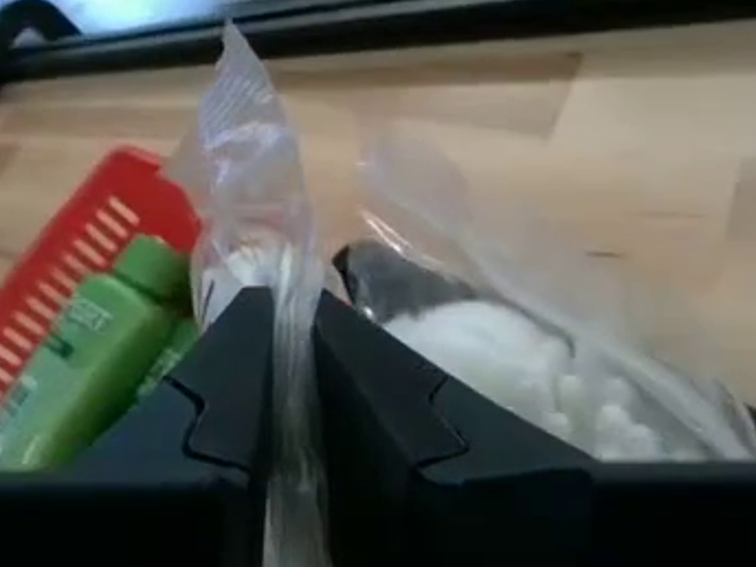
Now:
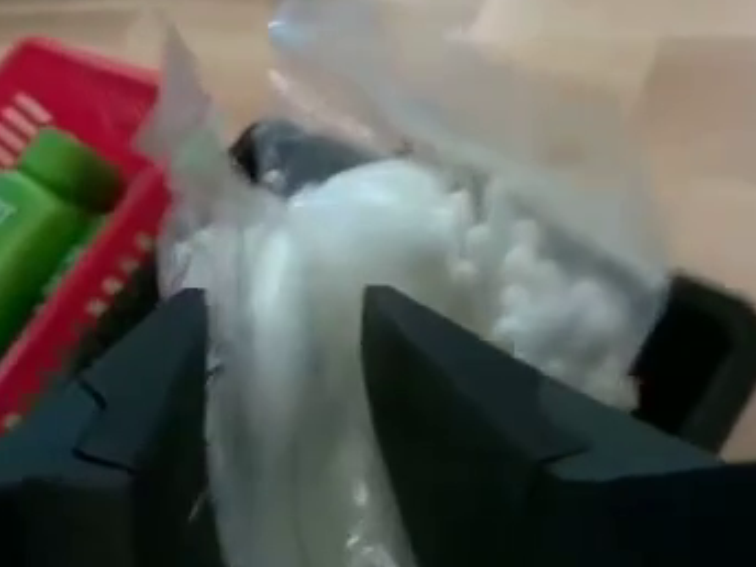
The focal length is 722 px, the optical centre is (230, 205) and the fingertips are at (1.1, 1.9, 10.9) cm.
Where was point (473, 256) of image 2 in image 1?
[567, 408]
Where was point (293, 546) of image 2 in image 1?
out of view
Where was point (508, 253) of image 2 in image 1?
[602, 410]
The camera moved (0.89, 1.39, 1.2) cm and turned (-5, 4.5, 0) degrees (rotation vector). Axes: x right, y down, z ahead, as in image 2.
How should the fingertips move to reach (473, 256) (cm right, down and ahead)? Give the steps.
Match in image 1: (567, 408)
Lens distortion: small
With the camera's turn undone = (567, 408) rotated by (5, -4.5, 0) degrees = (494, 336)
Shift in y = 336 - 256 = 80 px
Pixels from centre = 336 - 205 = 131 px
Depth = (focal length * move down - pixels from centre * move ahead) / shift = (722 * 1.39 - 131 * 1.2) / 80 = (1003.58 - 157.2) / 80 = 846.38 / 80 = 10.6 cm
Right of the camera = (x - centre x) * depth / focal length = (473 - 230) * 10.6 / 722 = 3.6 cm
Down from the camera = (y - centre y) * depth / focal length = (256 - 205) * 10.6 / 722 = 0.7 cm
Offset = (right, down, depth) - fingertips = (3.6, 0.7, 10.6) - (1.1, 1.9, 10.9) = (2.5, -1.2, -0.3) cm
Is that point where the fingertips would close? maybe
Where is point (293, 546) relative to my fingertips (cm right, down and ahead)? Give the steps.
Match in image 1: out of view, so can't triangulate
Estimated depth: about 9.3 cm
Right of the camera = (x - centre x) * depth / focal length = (293 - 230) * 9.3 / 722 = 0.8 cm
Down from the camera = (y - centre y) * depth / focal length = (546 - 205) * 9.3 / 722 = 4.4 cm
Offset = (right, down, depth) - fingertips = (0.8, 4.4, 9.3) - (1.1, 1.9, 10.9) = (-0.3, 2.5, -1.6) cm
Is that point where the fingertips would close? no
